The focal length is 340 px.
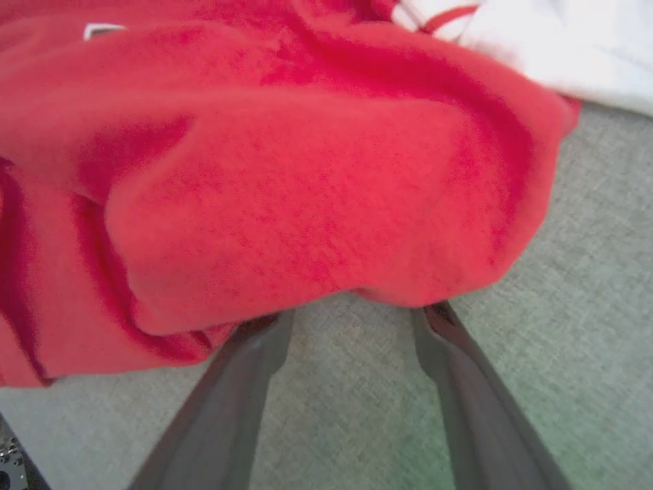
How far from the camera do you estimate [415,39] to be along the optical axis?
0.297 feet

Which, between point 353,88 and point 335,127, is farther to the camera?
point 353,88

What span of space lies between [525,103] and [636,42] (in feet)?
0.14

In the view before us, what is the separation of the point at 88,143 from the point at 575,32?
5.29 inches

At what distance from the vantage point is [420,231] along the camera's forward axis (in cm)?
8.6

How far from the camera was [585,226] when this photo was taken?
0.09 meters

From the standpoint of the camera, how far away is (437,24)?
9.2 centimetres

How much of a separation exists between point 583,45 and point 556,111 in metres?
0.03

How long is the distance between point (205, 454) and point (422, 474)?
0.06 m

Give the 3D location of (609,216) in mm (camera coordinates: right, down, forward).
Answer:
(75, -8, 84)

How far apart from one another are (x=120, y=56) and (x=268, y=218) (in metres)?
0.07

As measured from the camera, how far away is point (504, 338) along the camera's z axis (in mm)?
84

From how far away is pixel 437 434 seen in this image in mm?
88

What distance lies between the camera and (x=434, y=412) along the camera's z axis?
0.293ft

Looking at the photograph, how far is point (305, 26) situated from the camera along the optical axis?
0.10 metres

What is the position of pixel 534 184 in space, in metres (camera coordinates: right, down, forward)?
(0.056, -0.016, 0.087)

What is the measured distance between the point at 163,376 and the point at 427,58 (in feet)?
0.41

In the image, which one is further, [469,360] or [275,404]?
[275,404]

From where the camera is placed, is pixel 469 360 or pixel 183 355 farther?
pixel 183 355

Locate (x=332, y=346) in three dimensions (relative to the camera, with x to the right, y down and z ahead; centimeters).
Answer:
(0.2, 3.0, 10.0)

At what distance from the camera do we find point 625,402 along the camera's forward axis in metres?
0.08
